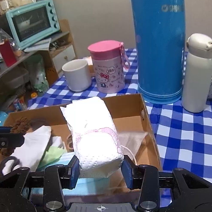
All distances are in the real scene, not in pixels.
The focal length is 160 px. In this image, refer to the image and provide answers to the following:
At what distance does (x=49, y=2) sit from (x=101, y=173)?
128.7cm

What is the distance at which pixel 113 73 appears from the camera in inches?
17.31

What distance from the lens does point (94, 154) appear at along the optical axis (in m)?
0.125

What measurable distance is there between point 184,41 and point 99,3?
905mm

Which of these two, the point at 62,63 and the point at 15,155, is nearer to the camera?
the point at 15,155

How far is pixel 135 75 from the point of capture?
21.08 inches

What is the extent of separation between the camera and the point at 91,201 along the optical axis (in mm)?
198

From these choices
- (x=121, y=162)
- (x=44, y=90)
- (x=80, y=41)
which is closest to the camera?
(x=121, y=162)

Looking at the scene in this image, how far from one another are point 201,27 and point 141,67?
790 millimetres

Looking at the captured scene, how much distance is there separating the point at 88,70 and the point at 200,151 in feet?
1.271

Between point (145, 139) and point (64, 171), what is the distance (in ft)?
0.817

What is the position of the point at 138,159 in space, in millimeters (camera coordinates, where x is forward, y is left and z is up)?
(290, -62, -102)

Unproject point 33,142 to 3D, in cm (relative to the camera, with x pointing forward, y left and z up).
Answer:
(30.2, 15.1, -7.4)

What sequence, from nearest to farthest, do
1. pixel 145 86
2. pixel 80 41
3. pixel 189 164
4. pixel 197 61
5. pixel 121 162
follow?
pixel 121 162
pixel 189 164
pixel 197 61
pixel 145 86
pixel 80 41

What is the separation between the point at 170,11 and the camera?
0.875 feet

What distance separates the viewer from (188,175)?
75 millimetres

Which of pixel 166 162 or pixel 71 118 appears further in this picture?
pixel 166 162

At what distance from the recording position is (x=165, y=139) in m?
0.319

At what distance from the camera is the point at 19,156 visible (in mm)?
279

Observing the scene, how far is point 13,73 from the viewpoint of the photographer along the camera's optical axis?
1.026 m

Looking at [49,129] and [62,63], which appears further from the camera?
[62,63]

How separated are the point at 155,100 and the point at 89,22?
3.182ft

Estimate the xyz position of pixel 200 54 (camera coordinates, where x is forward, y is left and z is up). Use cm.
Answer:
(27.8, -19.4, 10.9)
